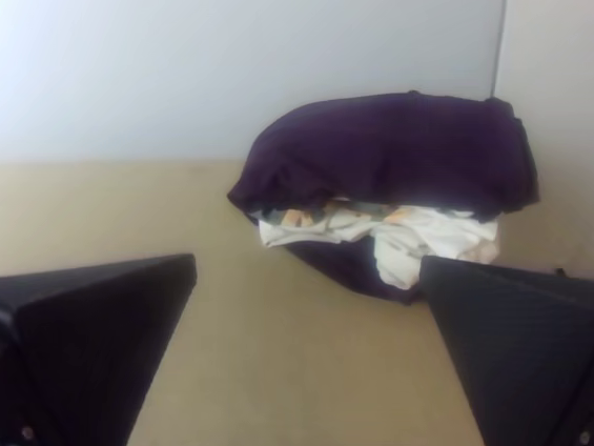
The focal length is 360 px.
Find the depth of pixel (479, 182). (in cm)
26.4
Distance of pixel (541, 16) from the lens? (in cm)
59.5
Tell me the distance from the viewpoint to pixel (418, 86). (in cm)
66.6
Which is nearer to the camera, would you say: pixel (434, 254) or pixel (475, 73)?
pixel (434, 254)
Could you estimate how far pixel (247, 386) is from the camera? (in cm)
24.2
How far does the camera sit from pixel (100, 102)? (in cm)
59.4
